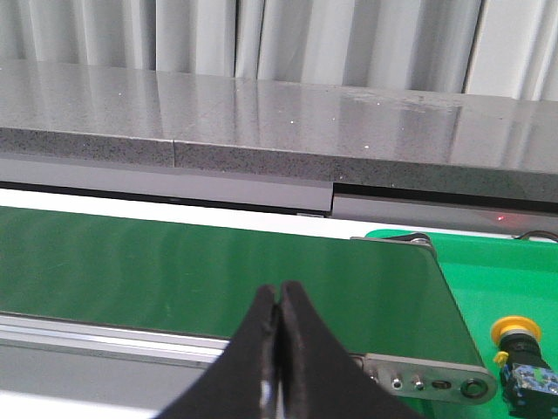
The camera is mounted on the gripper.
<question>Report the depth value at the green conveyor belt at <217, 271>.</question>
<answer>34.6 cm</answer>
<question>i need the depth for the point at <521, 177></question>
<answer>54.2 cm</answer>
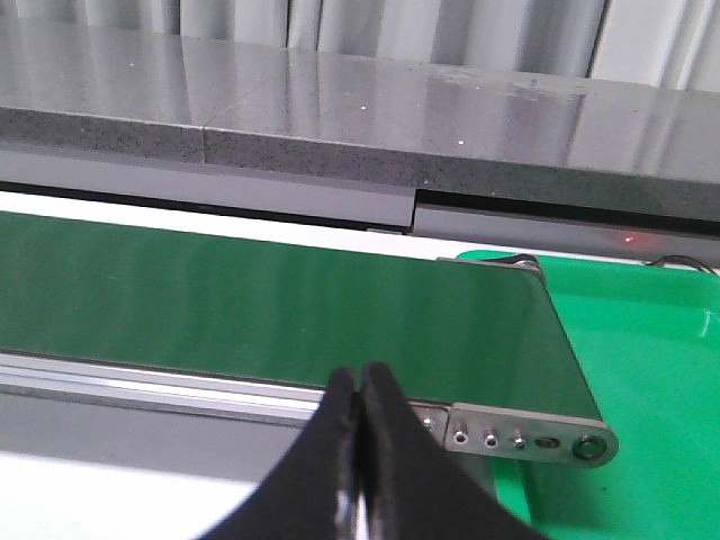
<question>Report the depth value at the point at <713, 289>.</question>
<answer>49.2 cm</answer>
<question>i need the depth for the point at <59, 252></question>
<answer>36.5 cm</answer>
